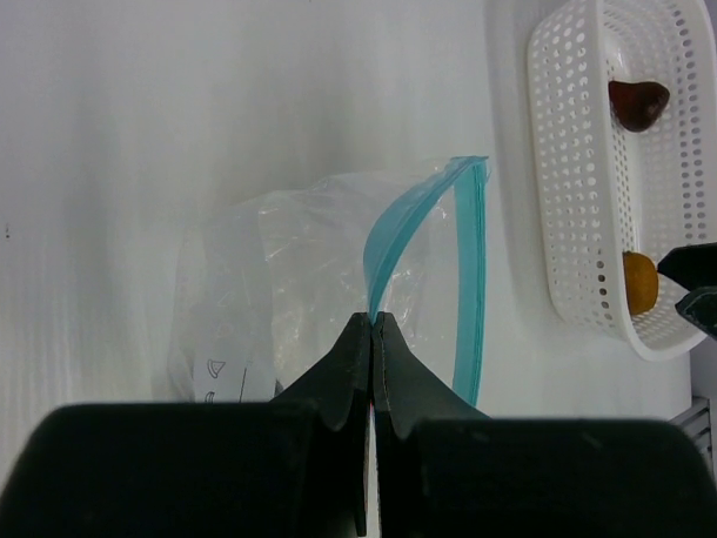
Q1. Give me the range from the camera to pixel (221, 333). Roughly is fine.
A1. about 27 centimetres

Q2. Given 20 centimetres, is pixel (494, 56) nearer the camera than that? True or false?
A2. false

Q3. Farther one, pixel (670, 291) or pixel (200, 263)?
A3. pixel (670, 291)

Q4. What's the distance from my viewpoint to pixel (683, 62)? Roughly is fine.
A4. about 48 centimetres

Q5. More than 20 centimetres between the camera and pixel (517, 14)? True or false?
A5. true

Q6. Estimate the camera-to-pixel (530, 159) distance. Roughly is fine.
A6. about 43 centimetres

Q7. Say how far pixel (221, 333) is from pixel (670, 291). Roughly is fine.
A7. about 50 centimetres

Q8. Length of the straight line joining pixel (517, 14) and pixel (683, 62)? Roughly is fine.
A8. about 21 centimetres

